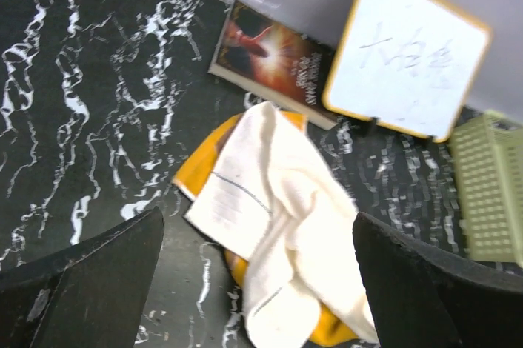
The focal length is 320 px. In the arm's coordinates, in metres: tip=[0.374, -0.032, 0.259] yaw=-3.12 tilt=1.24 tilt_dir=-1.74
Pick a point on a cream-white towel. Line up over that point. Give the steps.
Cream-white towel: pixel (273, 209)
Going straight down, the gripper lands at: (153, 251)
Offset right in the image ~ 0.137 m
Offset up in the image ~ 0.057 m
Image right, in the arm's axes = (cos(yaw), sin(yaw)) = (cos(-3.12), sin(-3.12)) = (-1.000, -0.022)
Image up, in the arm's axes = (-sin(yaw), cos(yaw)) = (0.022, -1.000)
Move = offset right * image right + offset up * image up = 0.137 * (-1.000, -0.022) + 0.057 * (0.022, -1.000) = (-0.136, -0.060) m
New position = tip + move = (0.374, -0.032) + (-0.136, -0.060) = (0.238, -0.092) m
Length of the move = sqrt((-0.136)**2 + (-0.060)**2) = 0.149 m
Lined up before moving (within 0.02 m)? 0.149 >= 0.02, so no
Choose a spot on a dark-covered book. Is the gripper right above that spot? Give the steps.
Dark-covered book: pixel (269, 58)
Going straight down, the gripper lands at: (153, 251)
Offset right in the image ~ 0.135 m
Offset up in the image ~ 0.290 m
Image right, in the arm's axes = (cos(yaw), sin(yaw)) = (cos(-3.12), sin(-3.12)) = (-1.000, -0.022)
Image up, in the arm's axes = (-sin(yaw), cos(yaw)) = (0.022, -1.000)
Move = offset right * image right + offset up * image up = 0.135 * (-1.000, -0.022) + 0.290 * (0.022, -1.000) = (-0.129, -0.293) m
New position = tip + move = (0.374, -0.032) + (-0.129, -0.293) = (0.245, -0.325) m
Length of the move = sqrt((-0.129)**2 + (-0.293)**2) = 0.320 m
Lined up (within 0.02 m)? 0.320 >= 0.02, so no
